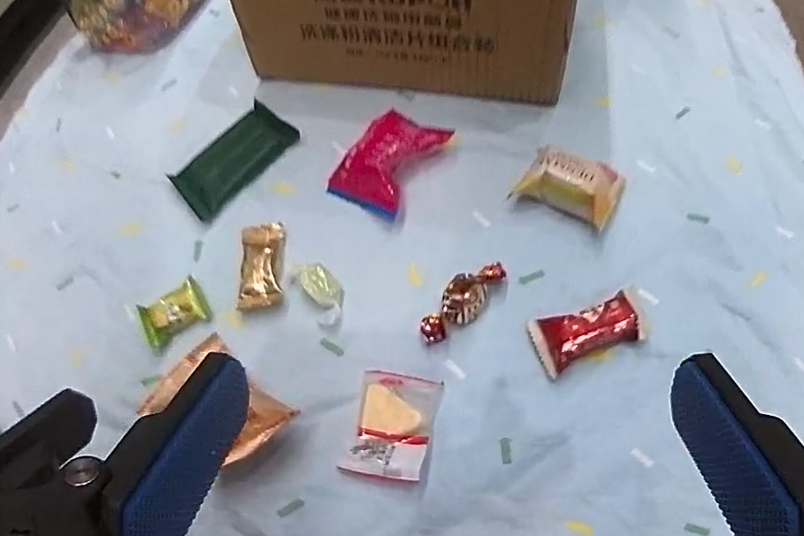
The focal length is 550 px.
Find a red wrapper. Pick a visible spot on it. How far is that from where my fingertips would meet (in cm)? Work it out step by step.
Where the fingertips would meet: at (464, 348), depth ≈ 12.9 cm
Red wrapper: at (562, 340), depth ≈ 27.3 cm
Forward = object depth − fingertip depth = 27.3 − 12.9 = 14.4 cm
Right of the fingertips ≈ 5.2 cm
Down from the fingertips ≈ 3.8 cm
Total distance = √(forward² + right² + down²) = √(14.4² + 5.2² + 3.8²) = 15.8 cm
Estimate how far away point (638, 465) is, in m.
0.25
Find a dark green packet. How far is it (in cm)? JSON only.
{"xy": [257, 137], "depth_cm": 35.7}
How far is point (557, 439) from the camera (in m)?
0.26
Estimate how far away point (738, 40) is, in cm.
42.2
